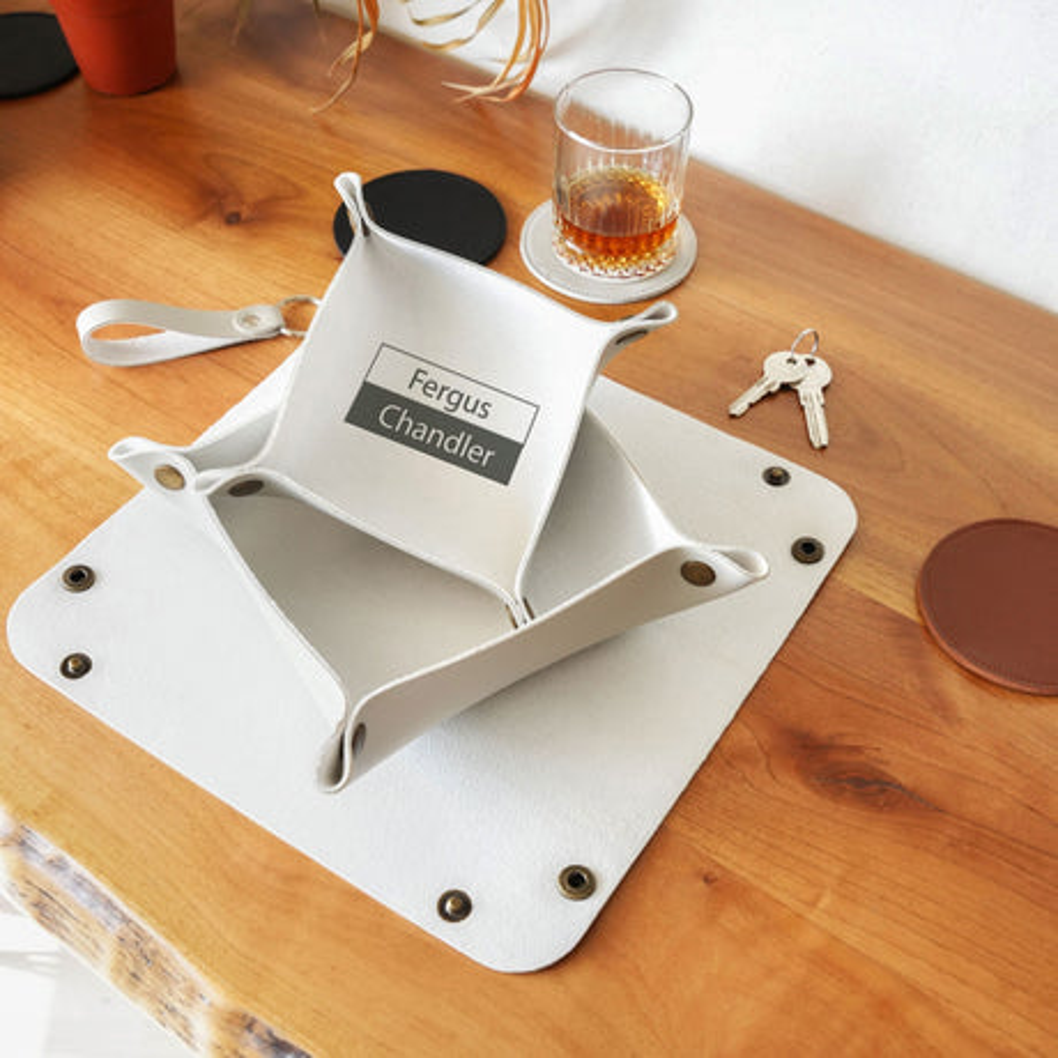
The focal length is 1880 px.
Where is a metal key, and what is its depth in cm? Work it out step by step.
Location: (815, 399)
Edge pixels: (813, 357), (817, 447)
Span in the image = sqrt((817 - 813)**2 + (447 - 357)**2) = 90 px
Real span ~ 4.7 cm
Depth = focal length * real span / span in the image = 1880 * 4.7 / 90 = 98.2 cm
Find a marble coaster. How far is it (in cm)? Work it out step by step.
Location: (594, 284)
Edge pixels: (523, 256), (686, 277)
Span in the image = sqrt((686 - 523)**2 + (277 - 256)**2) = 164 px
Real span ~ 9.1 cm
Depth = focal length * real span / span in the image = 1880 * 9.1 / 164 = 104.3 cm
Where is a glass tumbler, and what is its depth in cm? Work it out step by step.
Location: (619, 171)
Edge pixels: (612, 277), (626, 70)
Span in the image = sqrt((626 - 612)**2 + (277 - 70)**2) = 207 px
Real span ~ 11.3 cm
Depth = focal length * real span / span in the image = 1880 * 11.3 / 207 = 102.6 cm
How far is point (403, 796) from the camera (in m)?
0.837
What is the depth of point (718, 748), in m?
0.855
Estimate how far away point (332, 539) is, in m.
0.893
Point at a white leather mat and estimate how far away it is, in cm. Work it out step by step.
Location: (479, 760)
Edge pixels: (31, 670), (762, 670)
Span in the image = 762 - 31 = 731 px
Real span ~ 33.4 cm
Depth = focal length * real span / span in the image = 1880 * 33.4 / 731 = 85.9 cm
